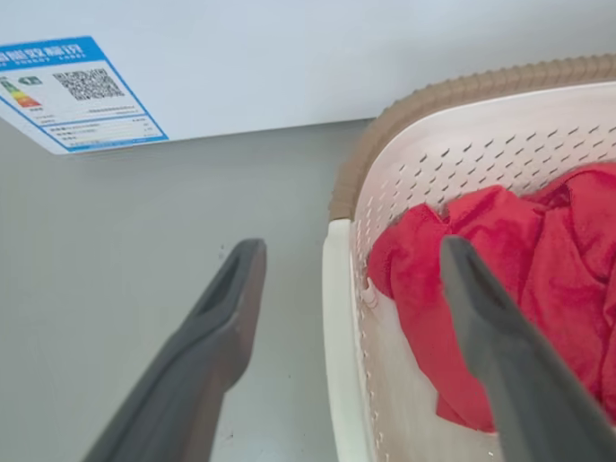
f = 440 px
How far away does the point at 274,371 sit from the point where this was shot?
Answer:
Its depth is about 31.3cm.
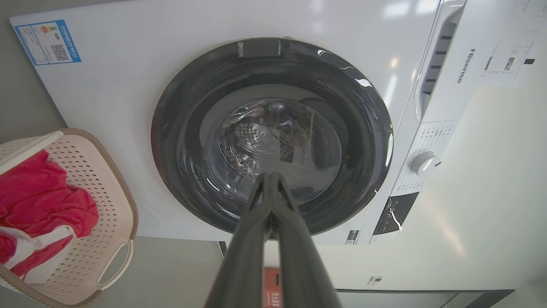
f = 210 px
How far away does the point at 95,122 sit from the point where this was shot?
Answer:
Its depth is about 47.5cm.
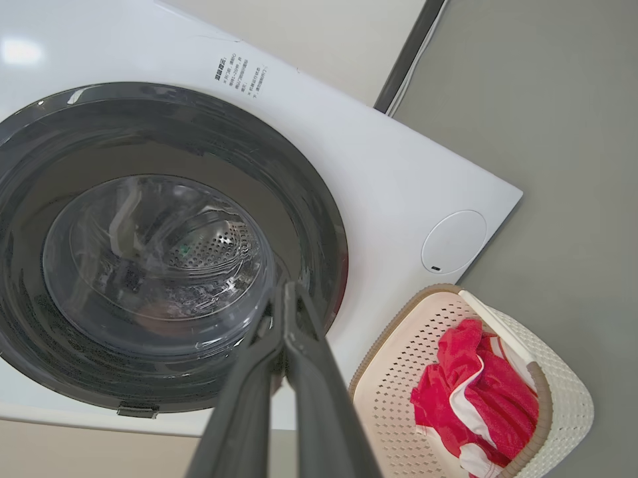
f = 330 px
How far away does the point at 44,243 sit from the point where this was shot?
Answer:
Its depth is about 36.5cm.
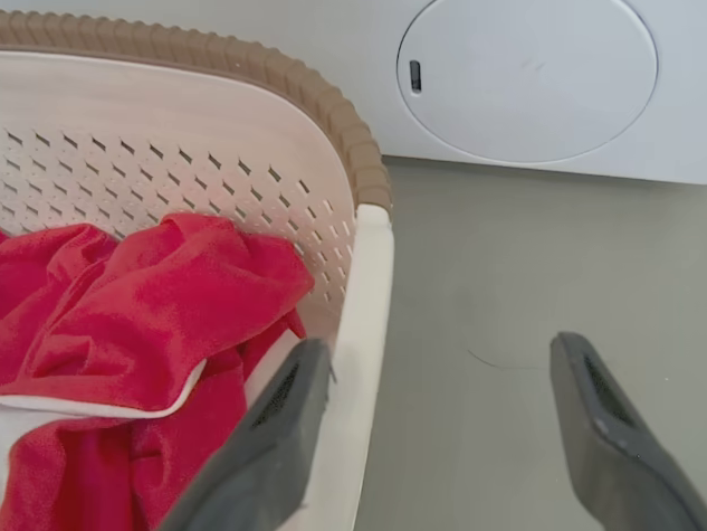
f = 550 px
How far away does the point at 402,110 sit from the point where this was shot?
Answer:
Its depth is about 29.8cm.
